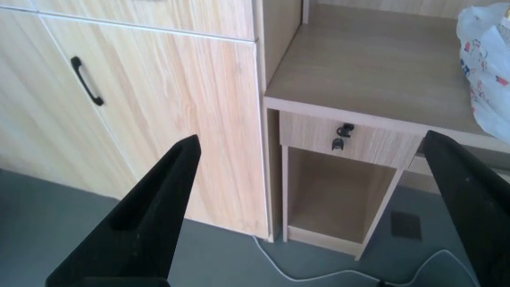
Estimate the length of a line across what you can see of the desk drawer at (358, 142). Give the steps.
Physical size ≈ 27.5 cm
Edge pixels: (280, 127), (414, 153)
Apparent size = √((414 - 280)² + (153 - 127)²) = 136 px
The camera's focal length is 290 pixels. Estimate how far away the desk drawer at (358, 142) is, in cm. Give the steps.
Depth = focal length × physical size / apparent size = 290 × 27.5 / 136 = 58.6 cm
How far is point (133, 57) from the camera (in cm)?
54.9
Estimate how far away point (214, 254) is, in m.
1.016
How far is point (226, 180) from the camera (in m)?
0.777
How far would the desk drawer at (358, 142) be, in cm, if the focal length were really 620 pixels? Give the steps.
Depth = focal length × physical size / apparent size = 620 × 27.5 / 136 = 125.4 cm
